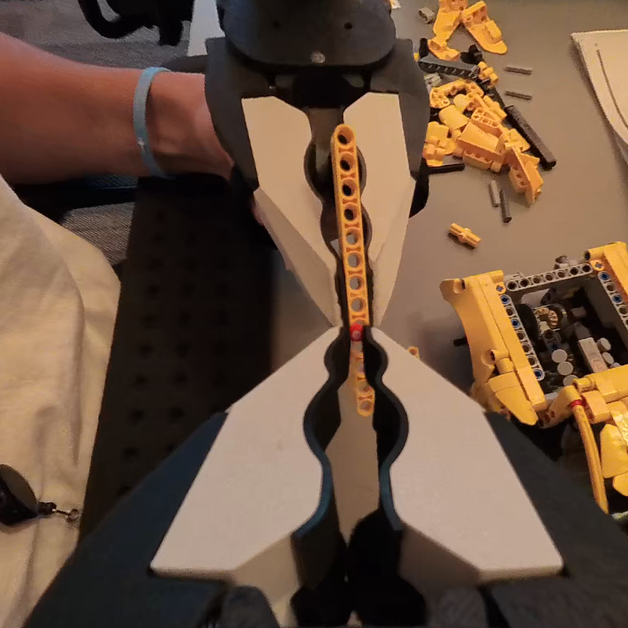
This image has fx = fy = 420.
Prompt: Work out how far the vehicle at x=617, y=395 is from the camera's viewpoint.
Response: About 18.0 cm

Prompt: Find the depth of the beam at x=351, y=228.
Response: About 15.7 cm

Prompt: Report the point-to-point distance between the vehicle at x=617, y=395 and the beam at x=351, y=228.
Response: About 14.8 cm

